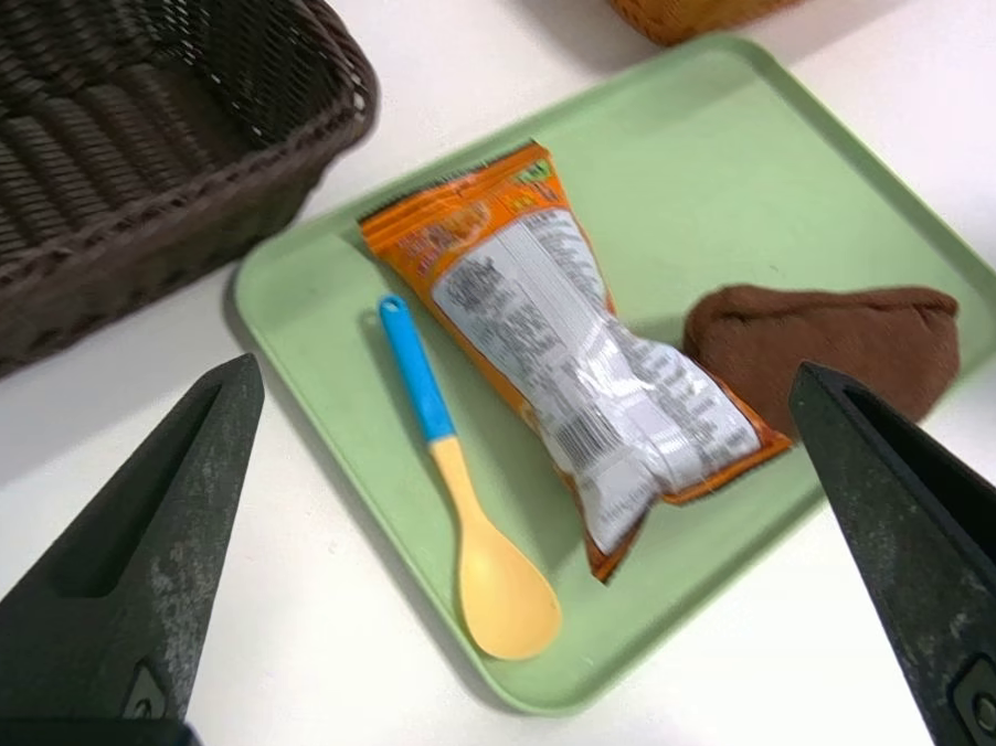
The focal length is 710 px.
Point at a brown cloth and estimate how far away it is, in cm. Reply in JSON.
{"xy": [879, 332], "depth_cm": 32.0}
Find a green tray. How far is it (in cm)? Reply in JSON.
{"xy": [727, 189], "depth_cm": 43.0}
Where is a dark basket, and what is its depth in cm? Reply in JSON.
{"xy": [133, 125], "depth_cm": 37.9}
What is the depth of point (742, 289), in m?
0.329
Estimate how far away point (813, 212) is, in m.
0.431
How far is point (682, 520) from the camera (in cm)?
34.4
